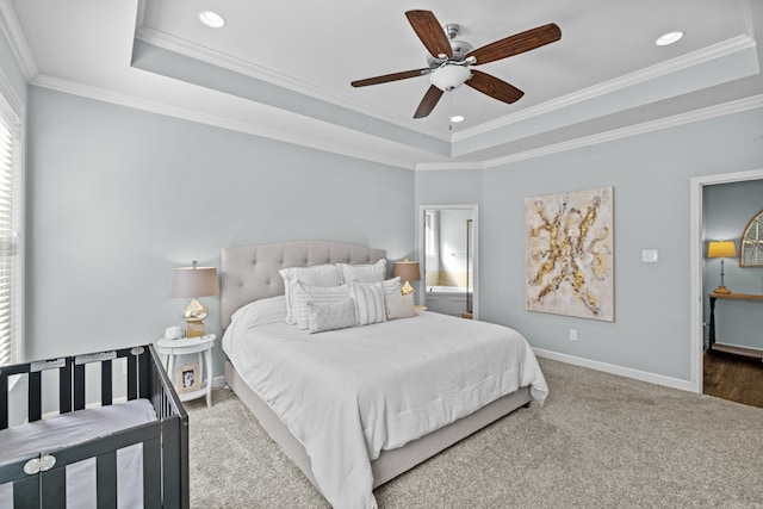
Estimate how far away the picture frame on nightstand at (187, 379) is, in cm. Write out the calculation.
Edge pixels: (188, 364), (188, 393)
Physical size ≈ 23.3 cm
Size in pixels = 393 - 364 = 29 px
Focal length ≈ 360 px
Distance from the camera = focal length · physical size / size in pixels = 360 · 23.3 / 29 = 289.2 cm
